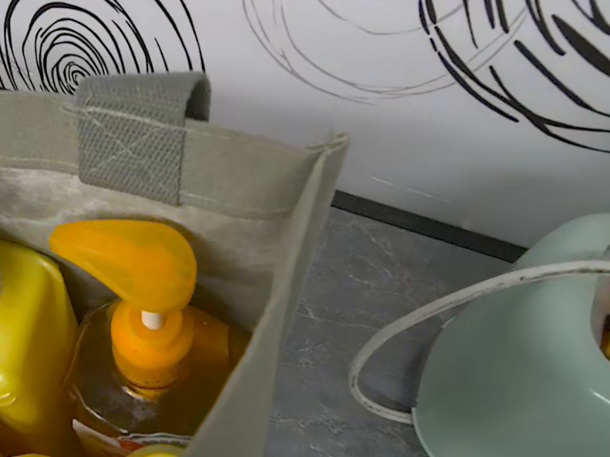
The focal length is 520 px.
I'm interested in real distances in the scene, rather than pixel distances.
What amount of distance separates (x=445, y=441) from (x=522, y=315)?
4.41 inches

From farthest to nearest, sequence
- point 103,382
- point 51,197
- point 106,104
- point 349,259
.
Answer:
point 349,259, point 103,382, point 51,197, point 106,104

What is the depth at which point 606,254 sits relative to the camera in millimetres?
351

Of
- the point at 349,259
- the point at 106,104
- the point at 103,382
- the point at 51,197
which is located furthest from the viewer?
the point at 349,259

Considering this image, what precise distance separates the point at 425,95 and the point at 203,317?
341 mm

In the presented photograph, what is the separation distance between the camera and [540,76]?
47.5 cm

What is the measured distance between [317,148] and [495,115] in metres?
0.38

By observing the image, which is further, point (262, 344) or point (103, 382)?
point (103, 382)

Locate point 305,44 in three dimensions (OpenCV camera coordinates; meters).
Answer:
(-0.006, -0.147, 0.489)

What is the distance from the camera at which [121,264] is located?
0.16 meters

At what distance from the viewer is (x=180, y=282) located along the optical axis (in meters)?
0.17

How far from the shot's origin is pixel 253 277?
19.7 cm

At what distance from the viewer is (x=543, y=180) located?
0.54m

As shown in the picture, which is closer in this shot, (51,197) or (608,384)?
(51,197)

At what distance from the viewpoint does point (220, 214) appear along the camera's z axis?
0.18 metres

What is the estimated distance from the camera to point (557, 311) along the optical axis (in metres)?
0.32

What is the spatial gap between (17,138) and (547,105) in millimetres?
423

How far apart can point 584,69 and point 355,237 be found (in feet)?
0.63

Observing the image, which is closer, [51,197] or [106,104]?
[106,104]

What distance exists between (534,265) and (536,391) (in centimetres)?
6.7

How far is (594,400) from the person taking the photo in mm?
306

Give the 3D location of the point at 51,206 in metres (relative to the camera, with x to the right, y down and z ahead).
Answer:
(-0.098, -0.009, 0.187)

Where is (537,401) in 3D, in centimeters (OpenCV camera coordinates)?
(11.3, 8.6, 32.3)
